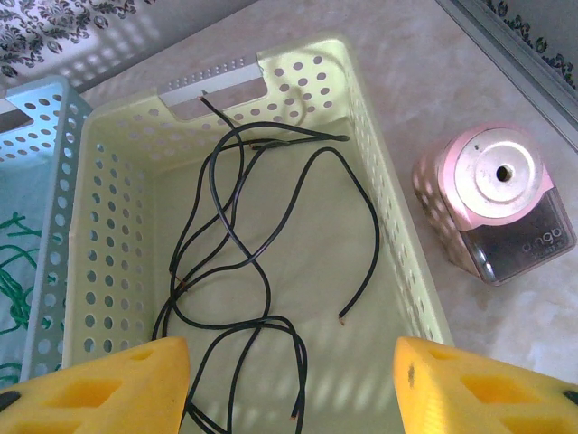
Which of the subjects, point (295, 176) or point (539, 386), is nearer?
point (539, 386)

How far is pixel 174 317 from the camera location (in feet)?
0.931

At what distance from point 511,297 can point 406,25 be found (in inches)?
10.29

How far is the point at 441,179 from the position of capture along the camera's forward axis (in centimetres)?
19.3

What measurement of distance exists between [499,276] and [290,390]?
0.153 m

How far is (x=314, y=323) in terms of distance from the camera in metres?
0.257

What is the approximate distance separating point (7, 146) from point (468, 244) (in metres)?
0.417

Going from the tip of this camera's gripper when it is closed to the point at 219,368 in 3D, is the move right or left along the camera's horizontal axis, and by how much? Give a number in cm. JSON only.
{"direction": "left", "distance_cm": 5.2}

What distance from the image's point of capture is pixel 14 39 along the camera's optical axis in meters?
0.370

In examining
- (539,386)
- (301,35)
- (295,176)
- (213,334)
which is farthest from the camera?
(301,35)

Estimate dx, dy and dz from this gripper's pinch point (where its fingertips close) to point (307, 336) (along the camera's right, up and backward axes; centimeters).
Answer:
(1.2, -4.8, -16.1)

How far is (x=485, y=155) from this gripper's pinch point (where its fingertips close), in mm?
152

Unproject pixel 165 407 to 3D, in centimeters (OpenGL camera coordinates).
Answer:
(-2.7, -4.1, -7.8)

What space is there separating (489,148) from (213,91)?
19.2 centimetres

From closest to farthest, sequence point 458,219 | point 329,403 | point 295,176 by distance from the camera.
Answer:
point 458,219 → point 329,403 → point 295,176

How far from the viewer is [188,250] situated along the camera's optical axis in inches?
11.92

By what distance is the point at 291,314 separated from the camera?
0.863 feet

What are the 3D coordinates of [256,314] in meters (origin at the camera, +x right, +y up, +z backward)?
(-0.025, -0.071, -0.269)

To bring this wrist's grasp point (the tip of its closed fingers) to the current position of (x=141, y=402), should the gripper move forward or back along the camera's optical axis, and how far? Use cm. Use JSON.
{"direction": "back", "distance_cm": 2.8}

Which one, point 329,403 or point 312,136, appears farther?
point 312,136

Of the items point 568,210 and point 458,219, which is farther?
point 568,210

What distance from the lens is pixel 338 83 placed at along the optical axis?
10.82 inches

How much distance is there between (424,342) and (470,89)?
0.920 feet

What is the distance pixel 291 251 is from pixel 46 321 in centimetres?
17.5

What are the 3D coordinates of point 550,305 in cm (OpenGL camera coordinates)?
(16.9, -5.5, -22.8)

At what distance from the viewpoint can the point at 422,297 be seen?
7.13 inches

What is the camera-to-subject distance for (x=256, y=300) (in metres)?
0.273
